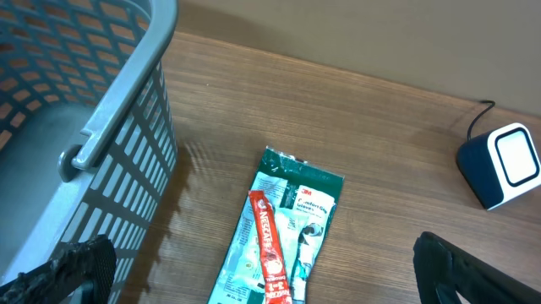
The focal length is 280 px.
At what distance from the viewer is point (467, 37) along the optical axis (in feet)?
1.447

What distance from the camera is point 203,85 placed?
503mm

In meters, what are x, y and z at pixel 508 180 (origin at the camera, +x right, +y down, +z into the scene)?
(0.365, 0.043, 0.419)

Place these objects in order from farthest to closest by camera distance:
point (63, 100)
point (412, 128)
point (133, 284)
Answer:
point (412, 128) → point (63, 100) → point (133, 284)

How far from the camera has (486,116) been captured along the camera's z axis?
0.548 metres

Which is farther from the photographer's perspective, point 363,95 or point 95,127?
point 363,95

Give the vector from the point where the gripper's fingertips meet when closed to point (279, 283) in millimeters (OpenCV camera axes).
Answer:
(10, 132, 252)

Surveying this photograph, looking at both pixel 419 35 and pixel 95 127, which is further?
pixel 419 35

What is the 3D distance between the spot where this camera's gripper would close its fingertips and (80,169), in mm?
126

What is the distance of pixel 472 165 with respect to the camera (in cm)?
45.9

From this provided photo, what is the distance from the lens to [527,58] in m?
0.453

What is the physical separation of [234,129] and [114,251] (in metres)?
0.401

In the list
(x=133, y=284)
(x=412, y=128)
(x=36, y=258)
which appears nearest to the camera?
(x=36, y=258)

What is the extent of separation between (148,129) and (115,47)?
0.398ft

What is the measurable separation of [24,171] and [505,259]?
75.8 cm

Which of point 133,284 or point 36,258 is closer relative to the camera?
point 36,258

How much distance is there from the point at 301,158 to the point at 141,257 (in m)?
0.284

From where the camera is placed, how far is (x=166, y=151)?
1.096ft

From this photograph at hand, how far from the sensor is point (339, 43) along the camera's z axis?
0.501 m

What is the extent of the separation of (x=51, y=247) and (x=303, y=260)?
1.010 feet

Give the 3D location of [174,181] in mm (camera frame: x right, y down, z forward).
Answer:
(-153, 46, 429)

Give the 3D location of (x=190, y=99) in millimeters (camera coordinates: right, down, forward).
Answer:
(-145, -96, 489)

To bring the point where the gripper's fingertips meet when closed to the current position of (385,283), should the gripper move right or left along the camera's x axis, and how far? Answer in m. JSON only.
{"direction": "right", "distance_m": 0.170}

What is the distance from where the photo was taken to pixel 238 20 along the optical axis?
0.502m

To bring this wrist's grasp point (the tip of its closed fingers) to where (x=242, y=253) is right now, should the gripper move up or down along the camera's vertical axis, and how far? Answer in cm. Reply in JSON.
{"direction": "down", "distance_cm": 10.5}

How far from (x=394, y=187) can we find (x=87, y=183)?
443mm

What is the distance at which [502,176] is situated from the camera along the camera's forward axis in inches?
16.47
